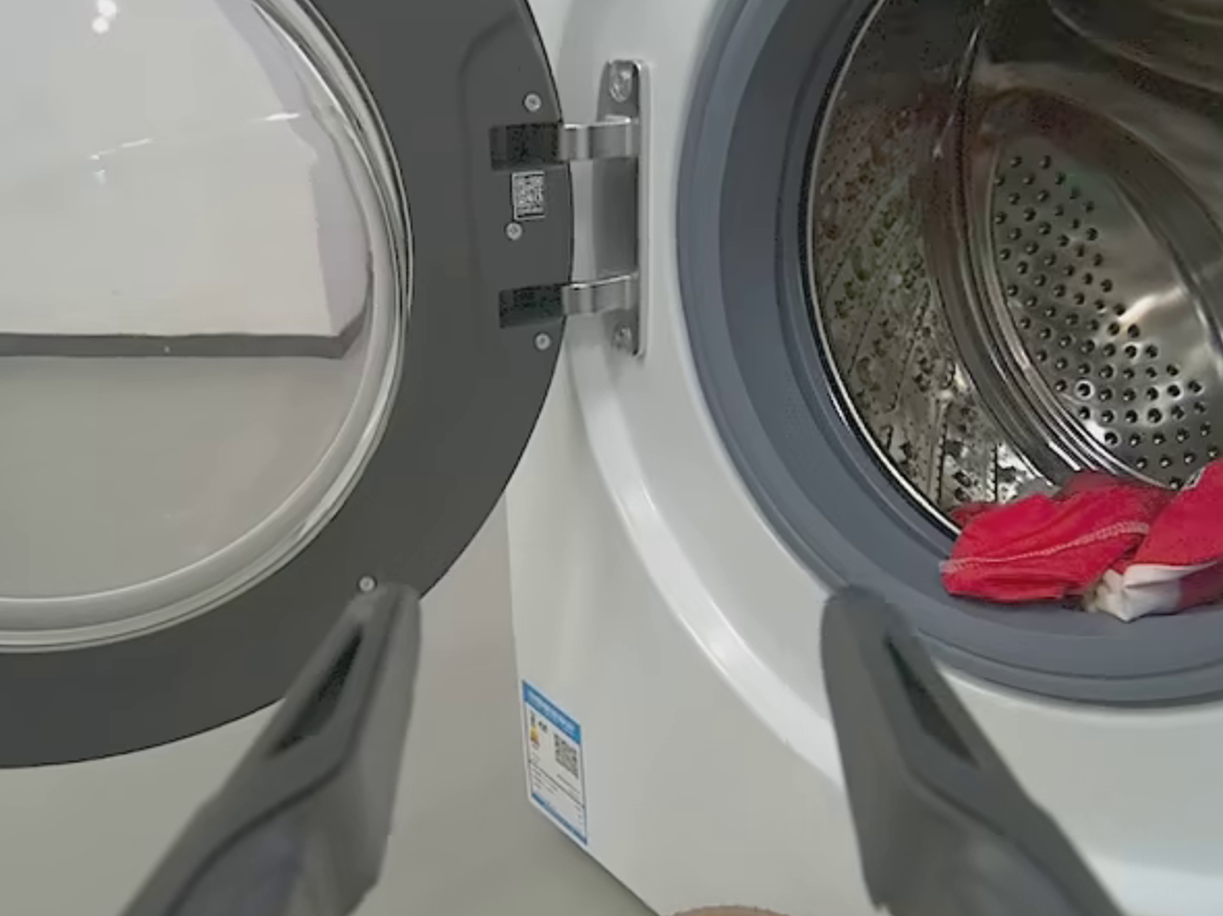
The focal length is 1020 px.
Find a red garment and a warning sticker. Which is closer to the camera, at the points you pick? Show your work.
Red garment: at (1043, 544), depth ≈ 44.4 cm
Warning sticker: at (554, 747), depth ≈ 70.5 cm
Depths: 44.4 < 70.5
Closer to the camera: red garment
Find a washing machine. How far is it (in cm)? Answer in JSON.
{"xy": [19, 187], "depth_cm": 37.6}
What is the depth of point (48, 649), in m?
0.441
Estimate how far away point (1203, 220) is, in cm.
65.1
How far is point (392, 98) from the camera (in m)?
0.423
